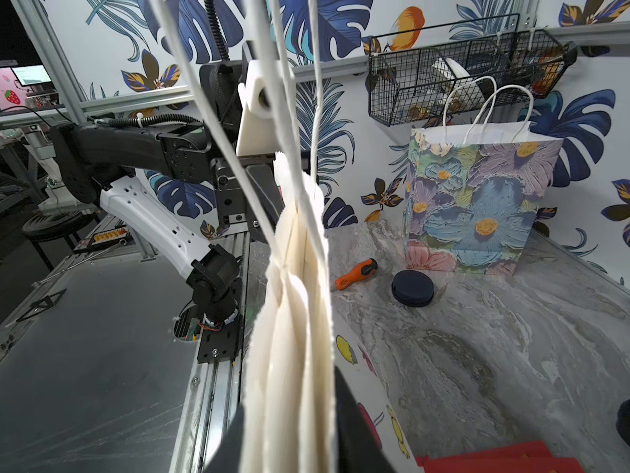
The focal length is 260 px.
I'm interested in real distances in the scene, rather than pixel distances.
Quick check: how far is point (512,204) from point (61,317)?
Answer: The distance is about 99.1 centimeters.
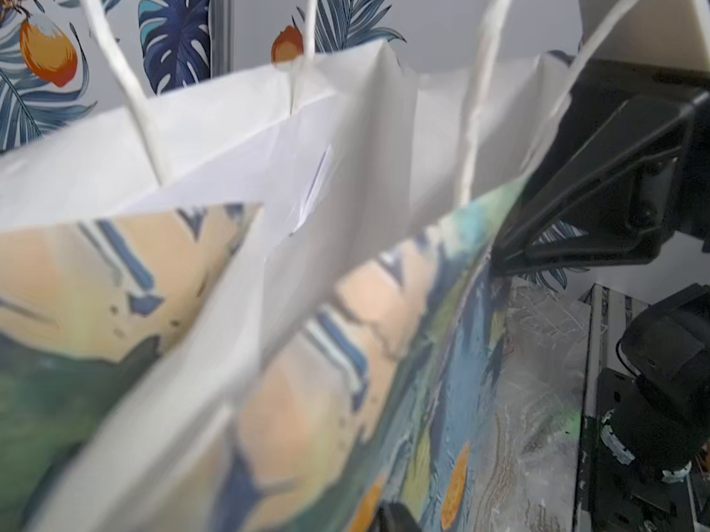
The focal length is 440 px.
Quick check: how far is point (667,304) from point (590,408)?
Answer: The distance is about 14.1 centimeters.
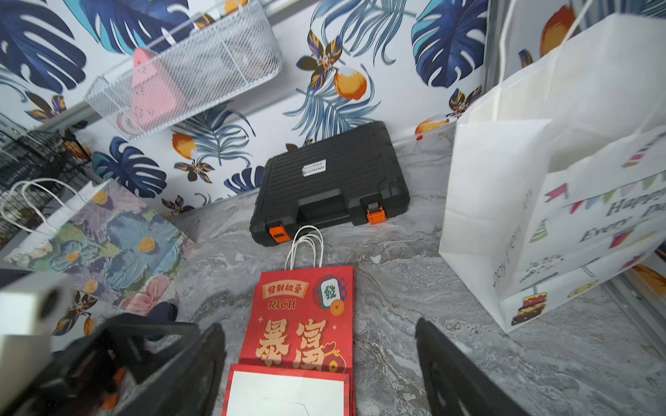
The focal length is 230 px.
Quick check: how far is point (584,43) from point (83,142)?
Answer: The distance is about 110.0 centimeters.
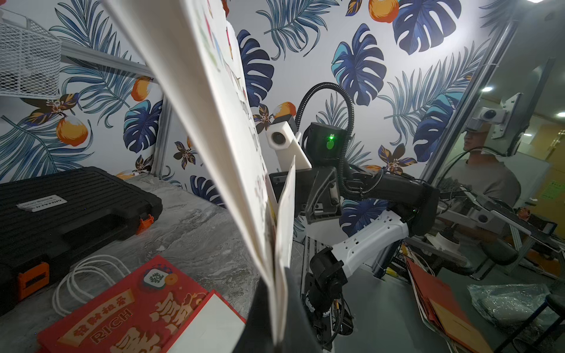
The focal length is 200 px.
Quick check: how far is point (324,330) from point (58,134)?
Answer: The distance is about 83.9 centimeters.
